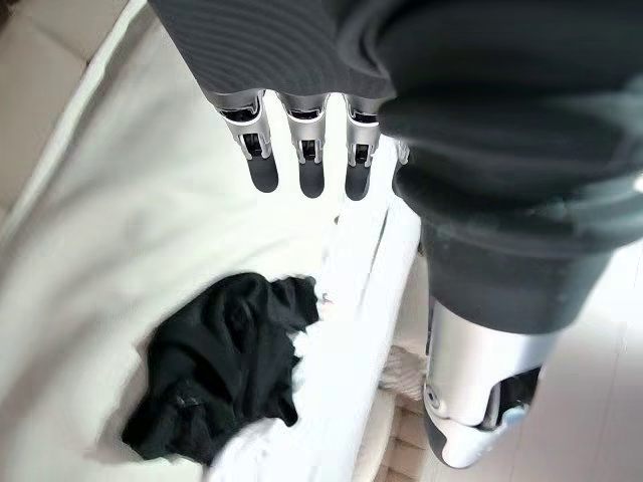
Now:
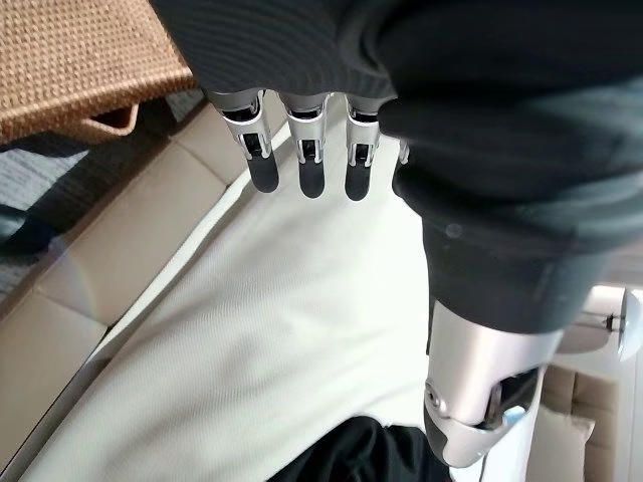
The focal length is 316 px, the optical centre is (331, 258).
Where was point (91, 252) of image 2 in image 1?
out of view
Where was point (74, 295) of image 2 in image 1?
out of view
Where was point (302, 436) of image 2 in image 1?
[200, 278]
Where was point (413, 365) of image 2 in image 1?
[291, 227]
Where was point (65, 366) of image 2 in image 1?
out of view
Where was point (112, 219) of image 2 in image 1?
out of view
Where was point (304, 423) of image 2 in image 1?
[200, 270]
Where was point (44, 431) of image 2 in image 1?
out of view
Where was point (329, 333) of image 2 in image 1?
[210, 208]
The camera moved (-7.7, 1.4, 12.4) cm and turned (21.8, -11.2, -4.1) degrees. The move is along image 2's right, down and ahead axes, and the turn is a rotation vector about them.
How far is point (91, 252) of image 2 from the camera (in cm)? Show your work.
Same point in image 1: out of view, so can't triangulate
Depth ≈ 34.0 cm
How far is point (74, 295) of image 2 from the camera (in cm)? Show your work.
Same point in image 1: out of view, so can't triangulate
Depth ≈ 32.1 cm
